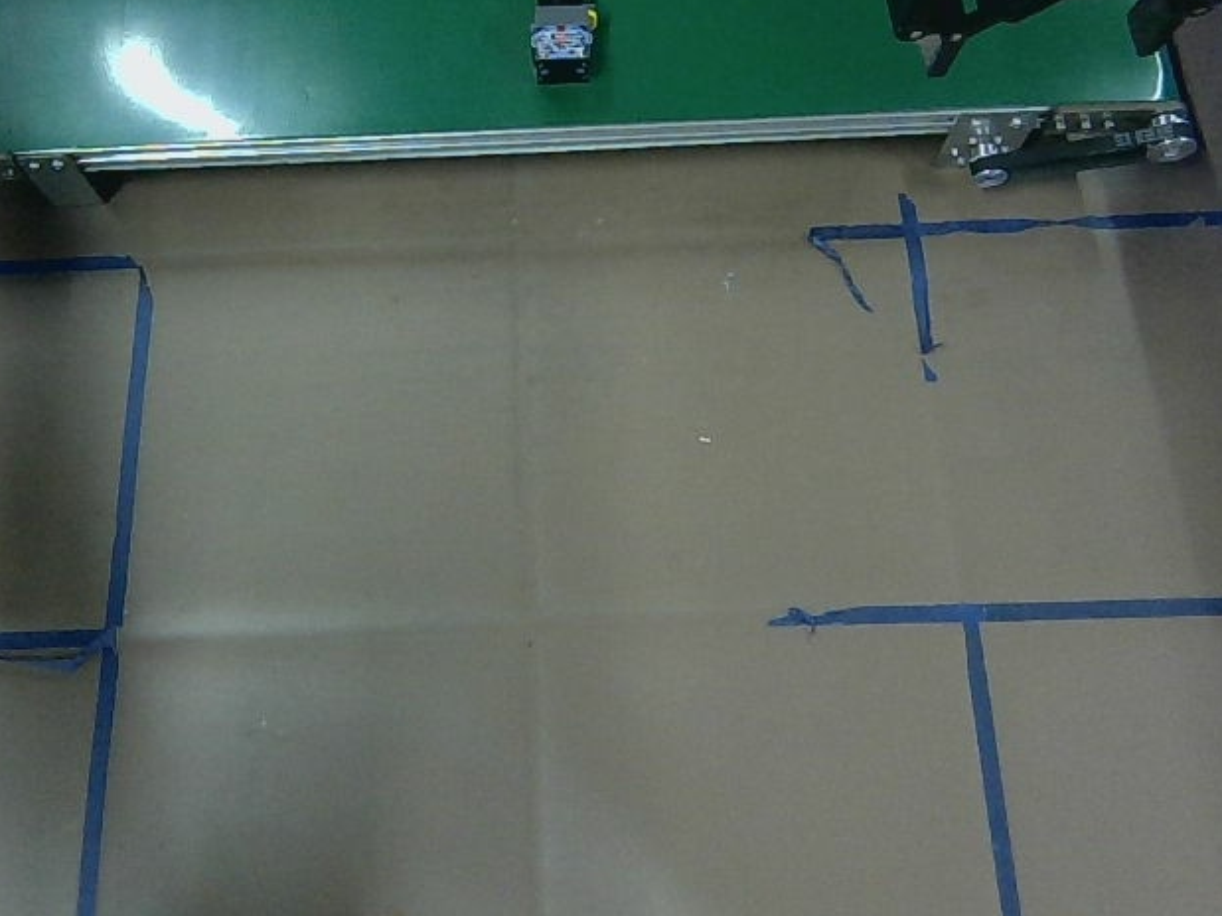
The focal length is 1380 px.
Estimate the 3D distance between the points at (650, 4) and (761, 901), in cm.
52.1
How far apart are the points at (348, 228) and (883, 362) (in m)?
0.35
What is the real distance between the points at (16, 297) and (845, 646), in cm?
55.5
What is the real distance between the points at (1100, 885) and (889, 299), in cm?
34.1
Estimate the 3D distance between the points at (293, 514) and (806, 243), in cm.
36.1
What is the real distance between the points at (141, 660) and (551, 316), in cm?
31.7
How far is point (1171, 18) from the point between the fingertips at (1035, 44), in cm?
5.6
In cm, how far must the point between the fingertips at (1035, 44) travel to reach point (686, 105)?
26.1
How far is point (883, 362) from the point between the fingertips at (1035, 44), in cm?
27.8
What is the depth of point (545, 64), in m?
0.84
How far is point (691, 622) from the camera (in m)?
0.78
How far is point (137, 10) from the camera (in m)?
0.90
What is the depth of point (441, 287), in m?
0.88
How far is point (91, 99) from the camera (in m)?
0.87
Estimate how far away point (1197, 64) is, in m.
0.91
